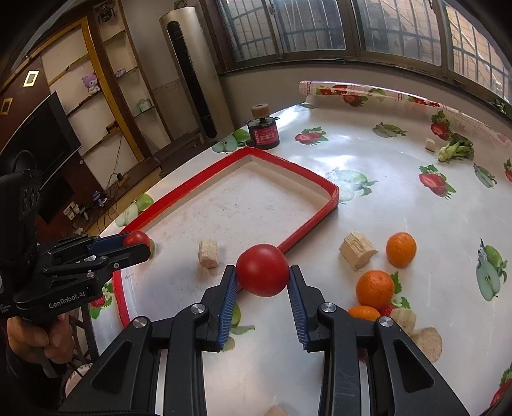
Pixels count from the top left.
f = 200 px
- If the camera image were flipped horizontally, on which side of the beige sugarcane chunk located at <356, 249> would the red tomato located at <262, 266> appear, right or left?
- Right.
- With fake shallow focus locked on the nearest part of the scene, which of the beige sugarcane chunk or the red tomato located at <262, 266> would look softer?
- The beige sugarcane chunk.
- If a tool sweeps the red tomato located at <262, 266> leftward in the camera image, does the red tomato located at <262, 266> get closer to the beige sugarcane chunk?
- No.
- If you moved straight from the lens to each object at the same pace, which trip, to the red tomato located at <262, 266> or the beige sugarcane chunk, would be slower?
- The beige sugarcane chunk.
